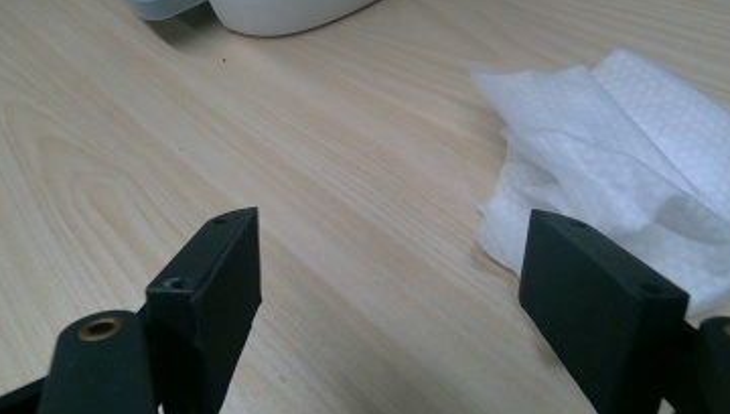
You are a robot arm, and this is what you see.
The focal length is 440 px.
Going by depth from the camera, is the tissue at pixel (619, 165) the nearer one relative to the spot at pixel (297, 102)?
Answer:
yes
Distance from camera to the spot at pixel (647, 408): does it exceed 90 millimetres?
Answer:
no
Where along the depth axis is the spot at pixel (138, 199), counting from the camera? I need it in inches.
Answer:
around 7.0 inches
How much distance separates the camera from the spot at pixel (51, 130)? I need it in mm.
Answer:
around 209 millimetres
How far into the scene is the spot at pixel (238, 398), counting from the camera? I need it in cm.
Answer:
around 13.0 centimetres
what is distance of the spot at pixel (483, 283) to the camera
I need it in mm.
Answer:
around 144 millimetres
